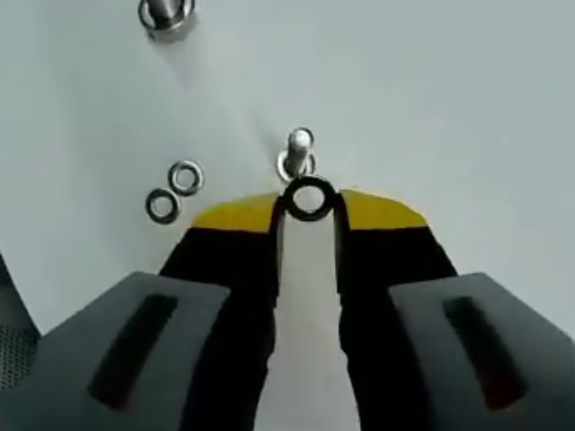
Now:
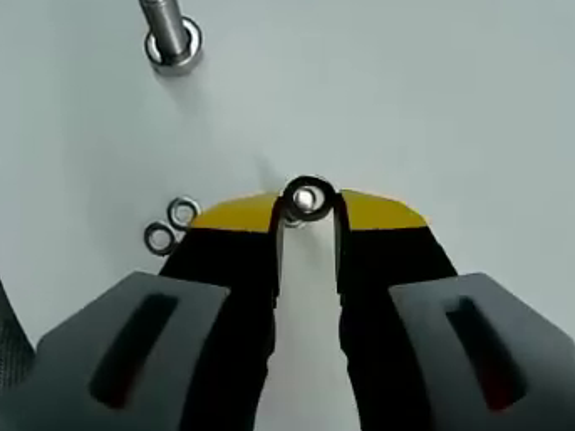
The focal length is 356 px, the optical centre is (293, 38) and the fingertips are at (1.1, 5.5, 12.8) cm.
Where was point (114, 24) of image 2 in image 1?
[107, 2]
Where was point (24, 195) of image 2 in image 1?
[25, 180]
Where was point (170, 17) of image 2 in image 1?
out of view
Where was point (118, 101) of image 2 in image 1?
[114, 72]
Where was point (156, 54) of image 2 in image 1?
[150, 20]
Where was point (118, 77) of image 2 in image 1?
[111, 47]
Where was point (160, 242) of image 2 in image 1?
[162, 209]
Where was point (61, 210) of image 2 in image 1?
[62, 190]
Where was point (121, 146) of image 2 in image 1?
[119, 116]
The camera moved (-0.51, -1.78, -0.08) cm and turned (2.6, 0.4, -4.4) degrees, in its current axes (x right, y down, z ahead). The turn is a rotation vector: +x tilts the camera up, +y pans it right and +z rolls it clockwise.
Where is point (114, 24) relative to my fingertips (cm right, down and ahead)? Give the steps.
In image 1: (107, 2)
Lens distortion: too large to triangulate
Estimated depth ≈ 23.2 cm
Right of the camera ≈ -12.9 cm
Down from the camera ≈ -1.0 cm
From the fingertips = (right, down, depth) - fingertips = (-12.9, -1.0, 23.2) - (1.1, 5.5, 12.8) = (-14.0, -6.5, 10.4) cm
Between the fingers? no
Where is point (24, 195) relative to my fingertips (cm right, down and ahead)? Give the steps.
In image 1: (25, 180)
Lens distortion: too large to triangulate
Estimated depth ≈ 15.7 cm
Right of the camera ≈ -16.8 cm
Down from the camera ≈ 9.8 cm
From the fingertips = (right, down, depth) - fingertips = (-16.8, 9.8, 15.7) - (1.1, 5.5, 12.8) = (-17.9, 4.3, 2.9) cm
Between the fingers? no
